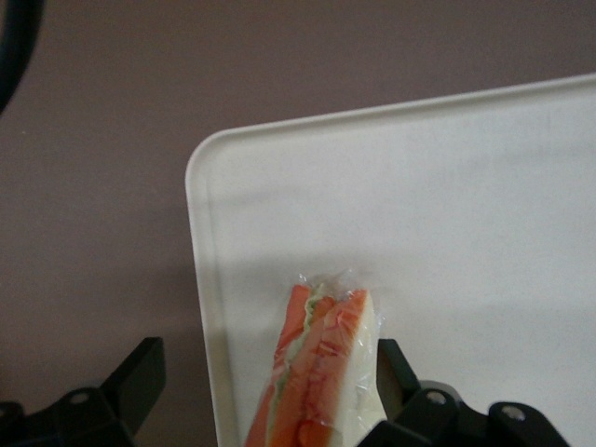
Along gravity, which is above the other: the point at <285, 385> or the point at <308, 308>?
the point at <285, 385>
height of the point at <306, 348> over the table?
5.3 centimeters
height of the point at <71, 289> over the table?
0.0 centimeters
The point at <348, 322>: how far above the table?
3.7 centimeters
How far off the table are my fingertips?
8.7 centimeters
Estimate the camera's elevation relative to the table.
24.4 centimeters
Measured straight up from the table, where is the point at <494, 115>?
0.0 centimeters
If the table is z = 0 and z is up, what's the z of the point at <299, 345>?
4.9 centimeters
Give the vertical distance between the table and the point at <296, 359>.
5.9 centimeters
